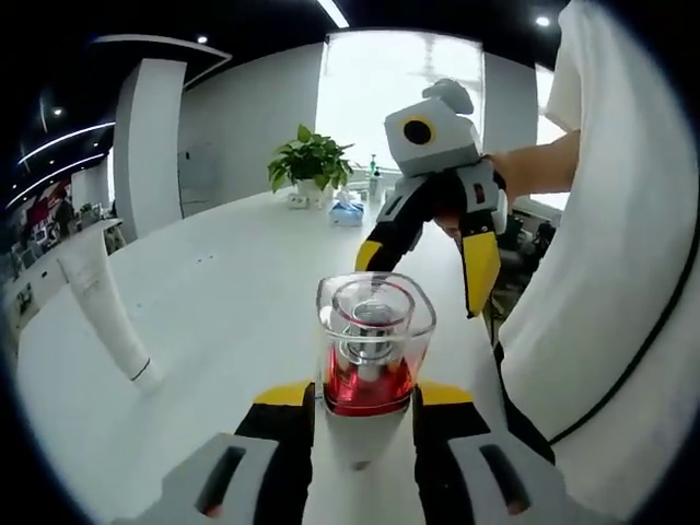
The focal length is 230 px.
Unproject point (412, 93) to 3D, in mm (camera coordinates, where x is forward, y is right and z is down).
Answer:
(1712, 521, -1818)

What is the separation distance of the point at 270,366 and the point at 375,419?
129 mm

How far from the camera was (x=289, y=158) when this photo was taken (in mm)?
869

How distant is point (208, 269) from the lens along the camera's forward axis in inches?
16.79

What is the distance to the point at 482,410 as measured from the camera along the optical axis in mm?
190

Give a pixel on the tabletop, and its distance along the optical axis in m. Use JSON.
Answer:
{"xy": [220, 306], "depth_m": 0.321}

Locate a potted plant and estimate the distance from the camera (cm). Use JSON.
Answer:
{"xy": [310, 164], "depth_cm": 85.5}

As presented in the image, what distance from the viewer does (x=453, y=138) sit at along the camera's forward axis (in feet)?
0.477

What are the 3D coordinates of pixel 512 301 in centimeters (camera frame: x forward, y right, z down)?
(149.7, 117.0, 18.6)

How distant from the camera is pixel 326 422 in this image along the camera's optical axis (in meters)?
0.182

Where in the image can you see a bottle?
[370, 356]

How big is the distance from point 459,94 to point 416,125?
5.4 cm

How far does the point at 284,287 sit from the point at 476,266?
1.087 ft

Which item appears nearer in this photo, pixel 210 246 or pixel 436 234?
pixel 210 246

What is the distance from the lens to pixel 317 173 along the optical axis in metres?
0.873

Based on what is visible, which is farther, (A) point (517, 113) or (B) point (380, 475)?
(A) point (517, 113)

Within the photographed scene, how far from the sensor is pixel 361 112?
1903mm

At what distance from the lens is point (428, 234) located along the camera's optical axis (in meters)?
0.691

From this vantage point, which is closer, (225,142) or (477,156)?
(477,156)

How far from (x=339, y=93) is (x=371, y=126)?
20.72 inches
